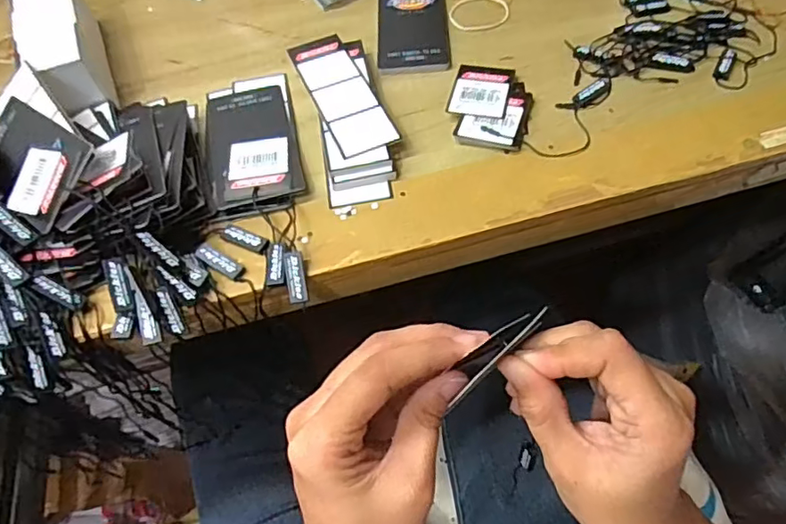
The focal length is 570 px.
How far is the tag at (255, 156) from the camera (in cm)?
35.4
